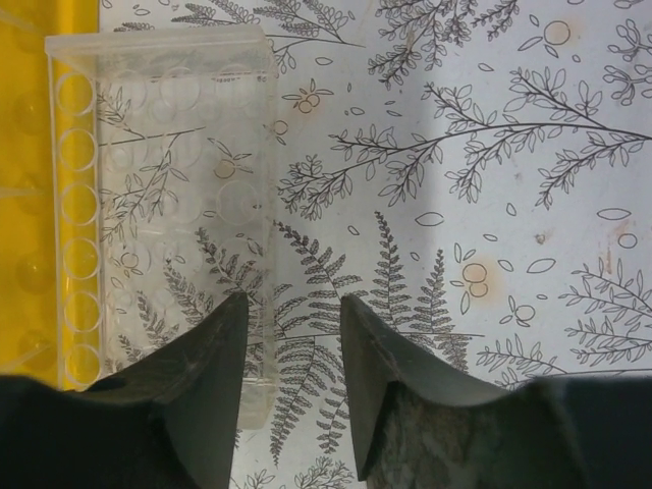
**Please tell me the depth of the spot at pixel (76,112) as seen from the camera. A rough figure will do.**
17 cm.

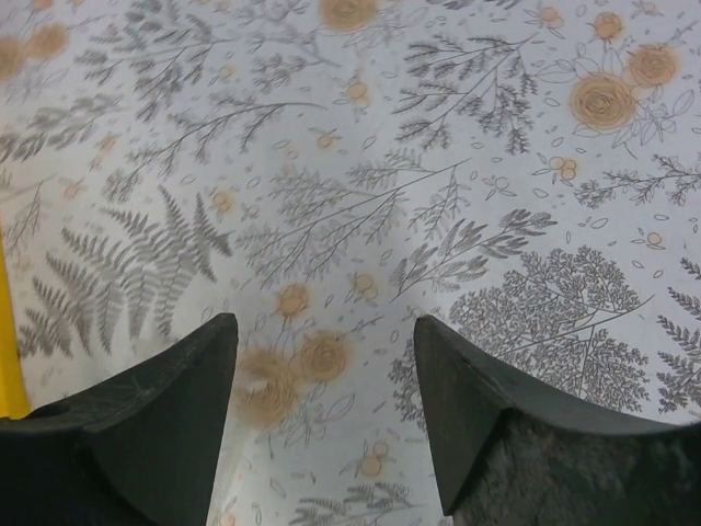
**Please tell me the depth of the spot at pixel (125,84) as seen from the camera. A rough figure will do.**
33 cm.

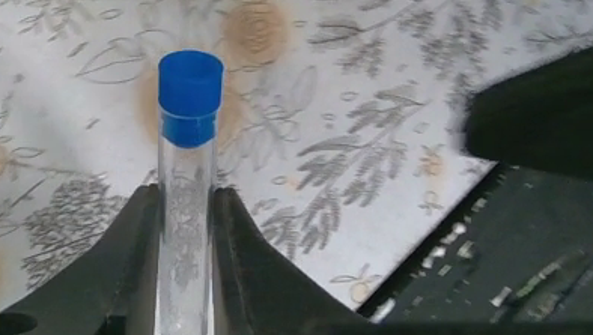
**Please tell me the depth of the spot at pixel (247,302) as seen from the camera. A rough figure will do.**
8 cm.

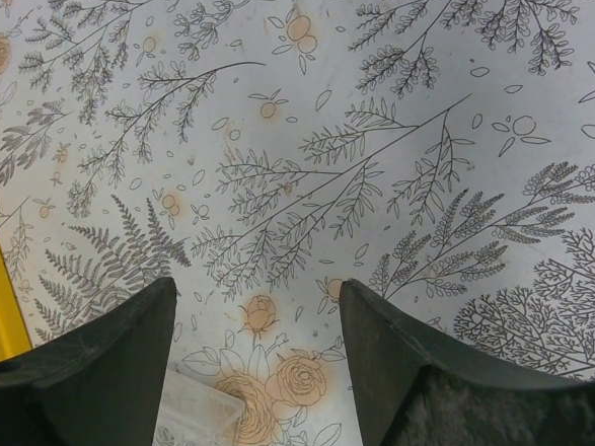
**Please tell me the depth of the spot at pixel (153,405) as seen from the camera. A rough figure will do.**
11 cm.

